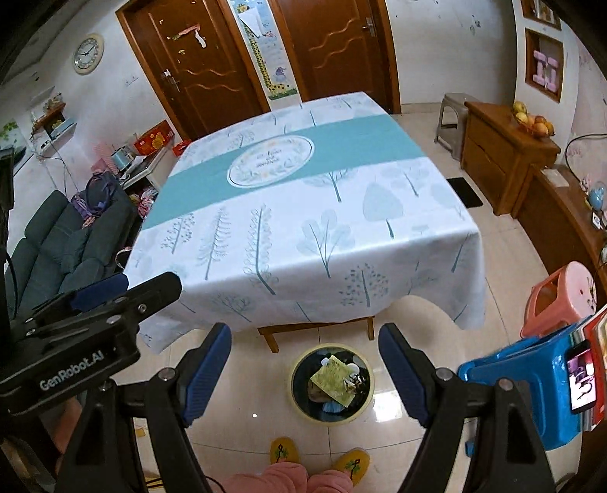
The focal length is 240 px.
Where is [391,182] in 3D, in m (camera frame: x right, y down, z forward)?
(0.140, -0.104, 0.350)

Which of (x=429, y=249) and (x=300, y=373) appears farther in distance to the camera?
(x=300, y=373)

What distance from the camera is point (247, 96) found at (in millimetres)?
1901

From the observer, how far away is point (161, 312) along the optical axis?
0.41 metres

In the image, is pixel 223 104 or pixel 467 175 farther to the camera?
pixel 223 104

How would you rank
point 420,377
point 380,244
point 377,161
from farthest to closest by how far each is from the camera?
1. point 377,161
2. point 380,244
3. point 420,377

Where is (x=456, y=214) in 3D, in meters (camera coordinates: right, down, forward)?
(0.214, -0.048, 0.280)

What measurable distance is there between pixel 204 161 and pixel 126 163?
1894mm

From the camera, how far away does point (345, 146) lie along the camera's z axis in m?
0.45

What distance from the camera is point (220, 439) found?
26.75 inches

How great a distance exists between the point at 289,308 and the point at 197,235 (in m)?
0.21

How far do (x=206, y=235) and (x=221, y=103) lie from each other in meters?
2.16

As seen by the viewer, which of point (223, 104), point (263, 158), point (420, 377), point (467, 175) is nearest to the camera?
point (420, 377)

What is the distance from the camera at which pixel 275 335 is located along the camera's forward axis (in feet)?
3.04

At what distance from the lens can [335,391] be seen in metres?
0.61

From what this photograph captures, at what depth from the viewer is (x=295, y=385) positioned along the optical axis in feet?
1.95

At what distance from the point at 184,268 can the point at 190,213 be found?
0.15 metres

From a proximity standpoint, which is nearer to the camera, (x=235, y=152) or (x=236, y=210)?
(x=236, y=210)

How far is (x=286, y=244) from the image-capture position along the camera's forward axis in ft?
1.07

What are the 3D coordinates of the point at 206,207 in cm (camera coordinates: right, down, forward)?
(-19.7, -8.1, 44.7)

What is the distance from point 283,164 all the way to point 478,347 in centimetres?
92.5

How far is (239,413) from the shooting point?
2.445 ft

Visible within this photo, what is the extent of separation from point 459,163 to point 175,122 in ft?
7.95
